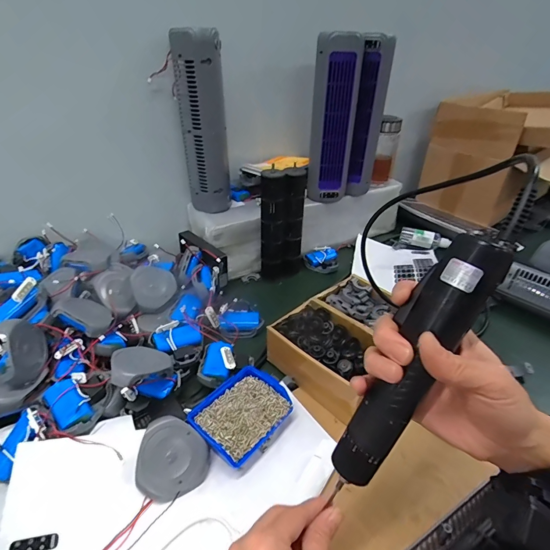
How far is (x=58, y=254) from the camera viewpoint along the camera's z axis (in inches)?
24.18

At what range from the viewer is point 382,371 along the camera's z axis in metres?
0.240

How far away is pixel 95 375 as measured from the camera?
0.446 meters

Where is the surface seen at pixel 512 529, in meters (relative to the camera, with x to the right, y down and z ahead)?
(0.157, 0.167, 0.231)

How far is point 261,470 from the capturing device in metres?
0.401

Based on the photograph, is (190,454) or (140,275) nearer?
(190,454)

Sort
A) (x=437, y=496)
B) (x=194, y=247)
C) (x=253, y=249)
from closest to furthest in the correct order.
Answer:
(x=437, y=496) → (x=194, y=247) → (x=253, y=249)

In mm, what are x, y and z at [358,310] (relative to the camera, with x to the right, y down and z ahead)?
(131, 56, 552)

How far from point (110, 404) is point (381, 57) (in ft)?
2.354

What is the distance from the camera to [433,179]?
1.099 meters

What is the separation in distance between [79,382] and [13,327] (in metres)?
0.104

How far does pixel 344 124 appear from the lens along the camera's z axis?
678 millimetres

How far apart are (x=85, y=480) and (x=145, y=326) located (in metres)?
0.250

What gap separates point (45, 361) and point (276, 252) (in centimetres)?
41.1

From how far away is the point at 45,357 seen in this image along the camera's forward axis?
478mm

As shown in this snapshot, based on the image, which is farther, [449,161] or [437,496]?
[449,161]

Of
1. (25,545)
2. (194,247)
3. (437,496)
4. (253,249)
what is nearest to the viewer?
(25,545)

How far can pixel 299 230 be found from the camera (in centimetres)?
68.1

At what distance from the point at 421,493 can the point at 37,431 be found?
427mm

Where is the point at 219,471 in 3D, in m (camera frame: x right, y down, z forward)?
(-0.063, 0.223, 0.398)

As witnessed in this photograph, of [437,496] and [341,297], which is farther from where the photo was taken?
[341,297]

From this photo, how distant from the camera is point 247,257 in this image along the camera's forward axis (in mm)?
710
